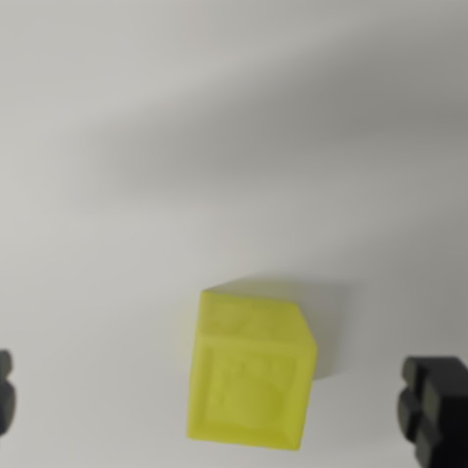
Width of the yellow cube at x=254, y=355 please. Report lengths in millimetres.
55 millimetres
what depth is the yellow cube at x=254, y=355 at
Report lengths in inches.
8.8 inches
